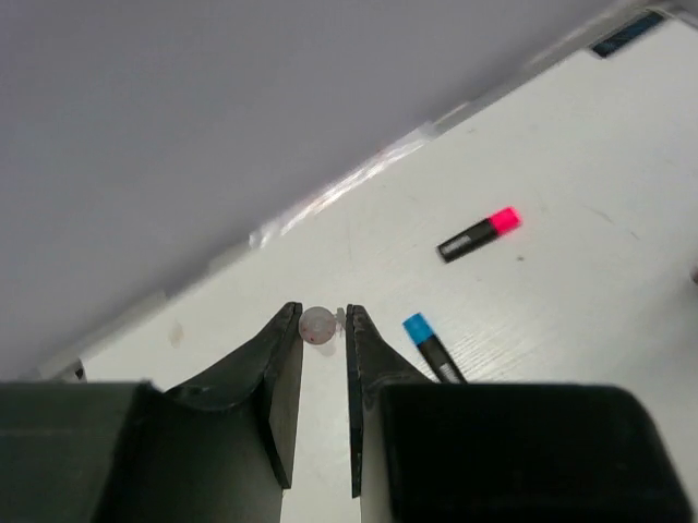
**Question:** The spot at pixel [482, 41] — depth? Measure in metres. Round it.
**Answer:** About 0.55m.

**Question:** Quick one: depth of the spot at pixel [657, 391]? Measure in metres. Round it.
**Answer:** About 0.43m.

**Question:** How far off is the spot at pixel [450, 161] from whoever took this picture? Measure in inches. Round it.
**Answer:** About 23in.

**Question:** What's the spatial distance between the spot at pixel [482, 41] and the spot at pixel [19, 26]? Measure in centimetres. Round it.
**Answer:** About 50cm.

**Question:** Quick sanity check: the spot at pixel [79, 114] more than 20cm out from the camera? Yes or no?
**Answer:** Yes.

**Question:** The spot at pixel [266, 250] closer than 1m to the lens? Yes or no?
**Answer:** Yes.

